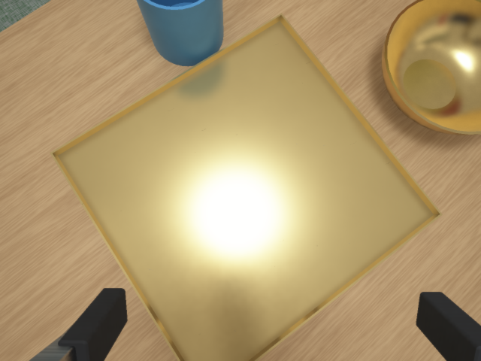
Operator: If I wanted my jaws lined up with the tray near (243, 195), how far would I slide sideways? Use m.
Robot: left: 0.010
Operator: For the fingers to point straight at the bowl near (437, 65), how much horizontal and vertical travel is needed? Use m.
Robot: right: 0.226; up: 0.132
Operator: Work out how much the end effector should move sideways and vertically to point at the spot at (161, 177). Use m.
Robot: left: 0.100; up: 0.005
Operator: Is the spot at (239, 233) less than 0.15 m from the gripper's fingertips? Yes or no?
Robot: no
Operator: Along the hand's own axes, what displacement gets it to the spot at (189, 41)? Use m.
Robot: left: 0.066; up: 0.146; forward: 0.235
Operator: Find the depth of the bowl near (437, 65). Use m.
Robot: 0.358
Operator: How far should I advance the hand so its fingertips are level with the tray near (243, 195)? Use m.
Robot: 0.220
